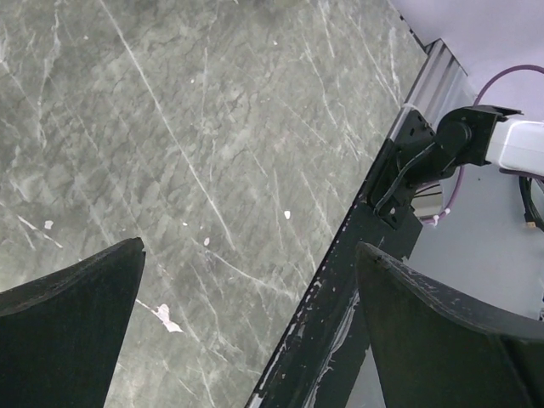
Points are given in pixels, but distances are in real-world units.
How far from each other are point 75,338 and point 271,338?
1.074 ft

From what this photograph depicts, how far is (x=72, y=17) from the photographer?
0.34m

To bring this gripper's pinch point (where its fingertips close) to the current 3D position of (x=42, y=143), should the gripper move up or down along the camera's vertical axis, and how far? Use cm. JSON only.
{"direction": "up", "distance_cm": 7.0}

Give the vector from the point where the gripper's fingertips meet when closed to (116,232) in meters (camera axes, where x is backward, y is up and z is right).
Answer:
(-0.180, -0.007, -0.131)

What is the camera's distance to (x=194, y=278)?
361 mm

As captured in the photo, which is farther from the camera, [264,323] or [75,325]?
[264,323]

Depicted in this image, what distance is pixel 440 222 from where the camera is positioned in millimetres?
591

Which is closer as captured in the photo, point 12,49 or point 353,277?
point 12,49

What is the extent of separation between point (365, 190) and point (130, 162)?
31.0cm

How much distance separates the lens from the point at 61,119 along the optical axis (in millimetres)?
318

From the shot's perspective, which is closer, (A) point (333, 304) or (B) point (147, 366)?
(B) point (147, 366)

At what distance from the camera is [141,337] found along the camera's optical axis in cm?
32.7

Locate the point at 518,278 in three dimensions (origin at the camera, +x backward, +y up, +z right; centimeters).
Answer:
(-69.8, -14.1, 46.7)

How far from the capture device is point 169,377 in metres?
0.34

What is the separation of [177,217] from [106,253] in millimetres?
244

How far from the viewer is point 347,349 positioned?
0.45 m

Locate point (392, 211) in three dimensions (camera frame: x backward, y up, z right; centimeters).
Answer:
(-51.8, -1.0, 16.8)

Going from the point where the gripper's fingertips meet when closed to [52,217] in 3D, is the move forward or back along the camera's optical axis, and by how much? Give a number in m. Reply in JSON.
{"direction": "forward", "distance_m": 0.154}

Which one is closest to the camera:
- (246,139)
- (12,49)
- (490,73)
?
(12,49)

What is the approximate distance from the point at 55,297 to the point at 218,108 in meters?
0.34

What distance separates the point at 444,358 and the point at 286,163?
377mm

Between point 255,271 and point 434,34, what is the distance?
0.57 metres

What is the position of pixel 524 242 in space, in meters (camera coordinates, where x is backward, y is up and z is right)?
(-0.732, -0.077, 0.501)

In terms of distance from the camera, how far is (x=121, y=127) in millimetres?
346

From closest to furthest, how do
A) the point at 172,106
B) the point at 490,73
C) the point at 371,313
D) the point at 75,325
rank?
the point at 75,325, the point at 371,313, the point at 172,106, the point at 490,73

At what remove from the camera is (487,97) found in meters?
0.72

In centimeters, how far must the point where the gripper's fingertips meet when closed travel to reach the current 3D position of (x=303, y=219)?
30.1
